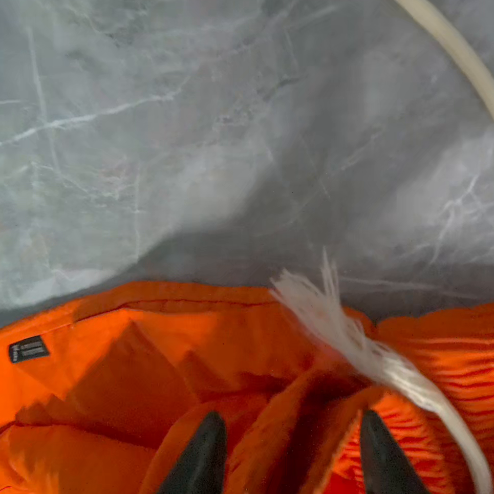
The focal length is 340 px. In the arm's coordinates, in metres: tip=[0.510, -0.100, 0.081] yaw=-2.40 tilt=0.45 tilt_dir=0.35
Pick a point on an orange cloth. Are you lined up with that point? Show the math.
Orange cloth: at (72, 426)
Spot straight below the gripper: (341, 318)
Gap right in the picture ≈ -0.179 m
Gap up in the picture ≈ -0.111 m
Picture right, in the arm's axes = (cos(yaw), sin(yaw)) = (cos(-2.40), sin(-2.40)) = (-0.737, -0.675)
Picture up, in the arm's axes = (-sin(yaw), cos(yaw)) = (0.675, -0.737)
Move = gap right × picture right + gap up × picture up = -0.179 × (-0.737, -0.675) + (-0.111) × (0.675, -0.737) = (0.057, 0.203) m
Target = tip + move = (0.510, -0.100) + (0.057, 0.203) = (0.567, 0.103) m
Distance to move = √(0.057² + 0.203²) = 0.211 m
Lined up (within 0.02 m)? 0.211 ≥ 0.02, so no
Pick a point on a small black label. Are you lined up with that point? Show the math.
Small black label: at (28, 349)
Spot straight below the gripper: (341, 318)
Gap right in the picture ≈ -0.211 m
Gap up in the picture ≈ -0.063 m
Picture right, in the arm's axes = (cos(yaw), sin(yaw)) = (cos(-2.40), sin(-2.40)) = (-0.737, -0.675)
Picture up, in the arm's axes = (-sin(yaw), cos(yaw)) = (0.675, -0.737)
Move = gap right × picture right + gap up × picture up = -0.211 × (-0.737, -0.675) + (-0.063) × (0.675, -0.737) = (0.113, 0.189) m
Target = tip + move = (0.510, -0.100) + (0.113, 0.189) = (0.623, 0.089) m
Distance to move = √(0.113² + 0.189²) = 0.220 m
Lined up (within 0.02 m)? 0.220 ≥ 0.02, so no
